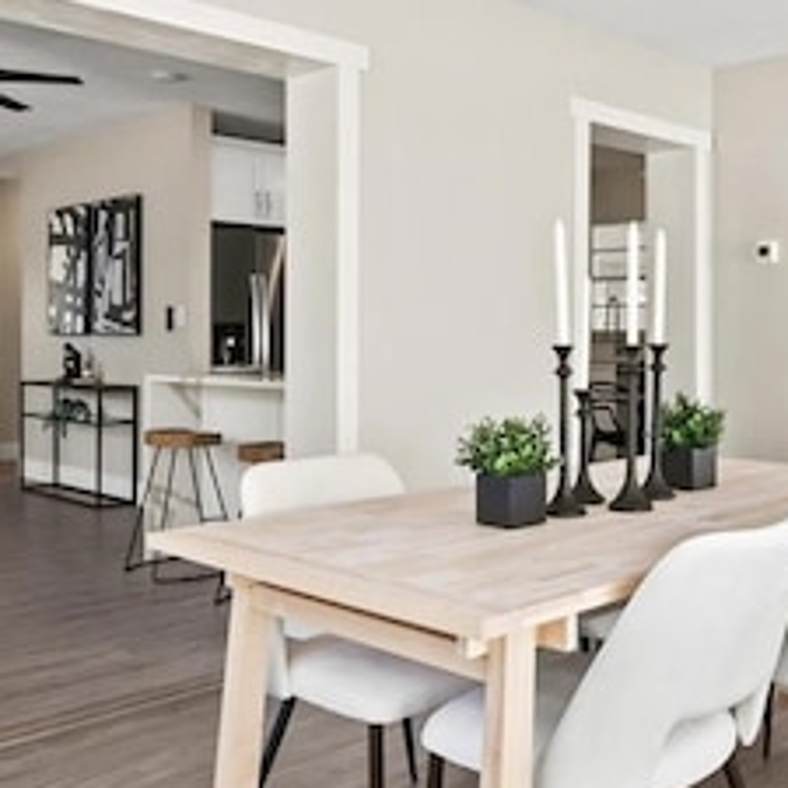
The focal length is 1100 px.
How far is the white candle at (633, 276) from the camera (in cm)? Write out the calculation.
Edge pixels: (633, 222), (633, 345)
Real size ~ 26.2 cm
Size in the image = 345 - 222 = 123 px
Distance = focal length * real size / size in the image = 1100 * 26.2 / 123 = 234.3 cm
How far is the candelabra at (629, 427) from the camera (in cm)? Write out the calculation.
Edge pixels: (629, 341), (628, 512)
Real size ~ 37.8 cm
Size in the image = sqrt((629 - 628)**2 + (512 - 341)**2) = 171 px
Distance = focal length * real size / size in the image = 1100 * 37.8 / 171 = 243.2 cm
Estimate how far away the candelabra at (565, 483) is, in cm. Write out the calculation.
Edge pixels: (566, 342), (566, 517)
Real size ~ 38.2 cm
Size in the image = 517 - 342 = 175 px
Distance = focal length * real size / size in the image = 1100 * 38.2 / 175 = 240.1 cm
